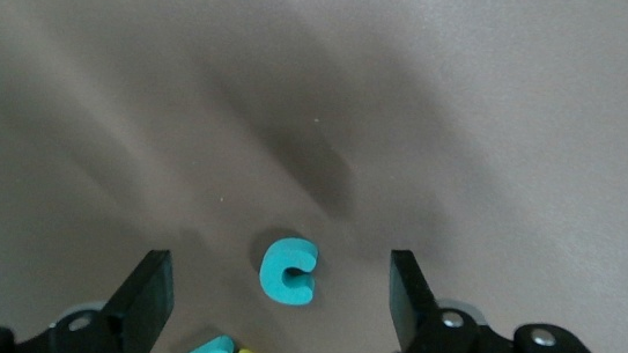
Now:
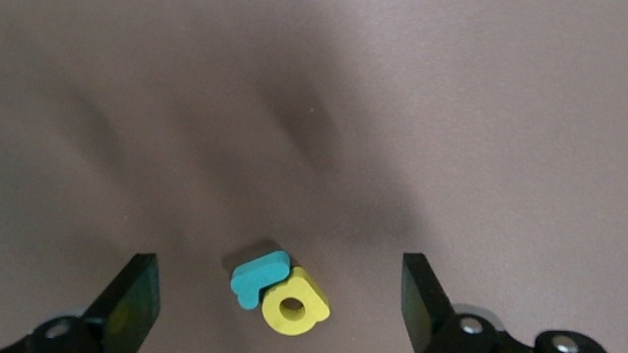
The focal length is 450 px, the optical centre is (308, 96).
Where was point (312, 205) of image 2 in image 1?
[243, 289]
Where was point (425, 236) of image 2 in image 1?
[363, 306]
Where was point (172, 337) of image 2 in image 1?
out of view
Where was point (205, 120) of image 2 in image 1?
[123, 224]
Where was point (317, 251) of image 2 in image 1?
[258, 332]
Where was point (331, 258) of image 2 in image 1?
[273, 337]
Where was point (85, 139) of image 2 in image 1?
[20, 256]
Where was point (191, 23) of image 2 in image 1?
[88, 138]
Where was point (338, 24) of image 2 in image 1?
[226, 116]
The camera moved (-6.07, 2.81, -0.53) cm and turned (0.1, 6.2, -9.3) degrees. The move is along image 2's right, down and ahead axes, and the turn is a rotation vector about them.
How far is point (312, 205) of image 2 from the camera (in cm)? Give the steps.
Match in image 1: (243, 289)
Lens distortion: small
Without the rotation = (243, 289) rotated by (-0.1, -6.2, 9.3) degrees = (161, 278)
Parallax in x = 161 - 312 = -151 px
Pixels from centre = 161 - 308 = -147 px
Depth = (focal length * move right - pixels from centre * move ahead) / parallax = (450 * (-6.07) - (-147) * (-0.53)) / (-151) = (-2731.5 - 77.91) / (-151) = -2809.41 / (-151) = 18.6 cm
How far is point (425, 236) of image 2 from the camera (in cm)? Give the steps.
Match in image 1: (363, 306)
Lens distortion: small
Without the rotation = (363, 306) rotated by (-0.1, -6.2, 9.3) degrees = (280, 308)
Parallax in x = 280 - 425 = -145 px
Pixels from centre = 280 - 308 = -28 px
Depth = (focal length * move right - pixels from centre * move ahead) / parallax = (450 * (-6.07) - (-28) * (-0.53)) / (-145) = (-2731.5 - 14.84) / (-145) = -2746.34 / (-145) = 18.9 cm
